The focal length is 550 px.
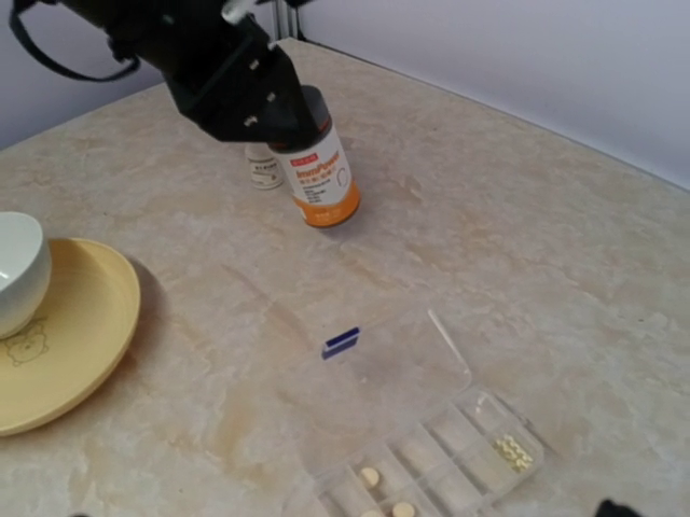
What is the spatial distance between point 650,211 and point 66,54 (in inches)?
29.35

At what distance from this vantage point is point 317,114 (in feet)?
1.24

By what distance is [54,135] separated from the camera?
67.2 cm

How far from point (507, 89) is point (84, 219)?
0.53 m

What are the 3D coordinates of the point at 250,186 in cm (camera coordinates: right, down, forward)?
(-9.0, -7.3, 54.9)

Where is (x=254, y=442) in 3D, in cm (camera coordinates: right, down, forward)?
(-5.3, 11.5, 33.4)

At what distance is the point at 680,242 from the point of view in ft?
1.51

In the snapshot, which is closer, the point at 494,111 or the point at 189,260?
the point at 189,260

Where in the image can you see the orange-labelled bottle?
(323,172)

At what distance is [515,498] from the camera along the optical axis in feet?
0.98

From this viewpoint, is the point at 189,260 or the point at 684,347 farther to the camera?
the point at 189,260

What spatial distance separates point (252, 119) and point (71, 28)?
0.51m

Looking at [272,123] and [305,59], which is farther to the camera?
[305,59]

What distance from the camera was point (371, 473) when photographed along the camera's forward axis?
1.033 ft

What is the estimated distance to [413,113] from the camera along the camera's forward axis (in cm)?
65.7

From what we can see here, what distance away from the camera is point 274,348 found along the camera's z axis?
0.39 meters

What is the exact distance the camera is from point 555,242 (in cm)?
46.8

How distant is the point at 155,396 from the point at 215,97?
0.667 feet
